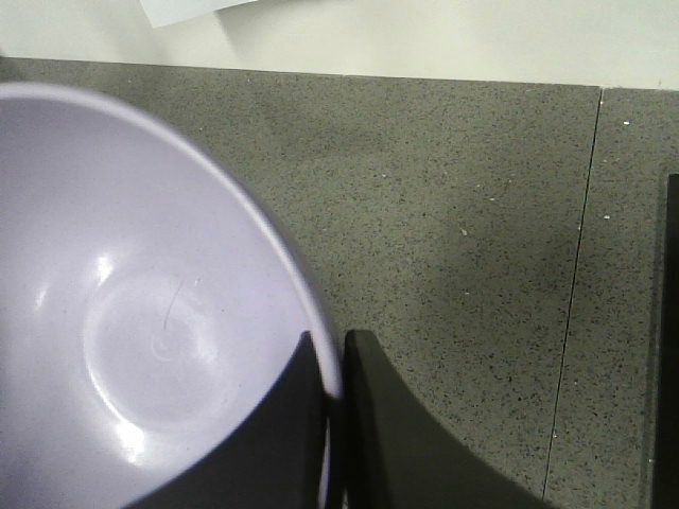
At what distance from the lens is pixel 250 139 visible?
1.915 ft

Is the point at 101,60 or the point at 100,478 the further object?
the point at 101,60

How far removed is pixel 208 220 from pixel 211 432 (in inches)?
2.46

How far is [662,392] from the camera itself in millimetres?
347

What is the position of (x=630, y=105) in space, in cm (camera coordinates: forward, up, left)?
(48.5, 12.1, -26.3)

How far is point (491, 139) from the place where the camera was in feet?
1.650

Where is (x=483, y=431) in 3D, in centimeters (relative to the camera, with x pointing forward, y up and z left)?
(36.2, -13.3, -9.7)

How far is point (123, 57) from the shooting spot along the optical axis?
730mm

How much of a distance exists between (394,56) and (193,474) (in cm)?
55.1

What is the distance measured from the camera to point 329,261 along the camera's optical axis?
469 millimetres

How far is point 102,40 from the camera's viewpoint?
715 millimetres

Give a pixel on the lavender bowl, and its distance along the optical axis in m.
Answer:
[139,308], 0.158 m

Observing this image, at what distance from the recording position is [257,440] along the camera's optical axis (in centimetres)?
7.3

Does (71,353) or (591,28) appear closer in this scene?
(71,353)

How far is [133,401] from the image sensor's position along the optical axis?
0.159 meters

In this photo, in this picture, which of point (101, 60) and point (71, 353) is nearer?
point (71, 353)

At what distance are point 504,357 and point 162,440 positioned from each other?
0.289 m

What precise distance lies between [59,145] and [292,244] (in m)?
0.067
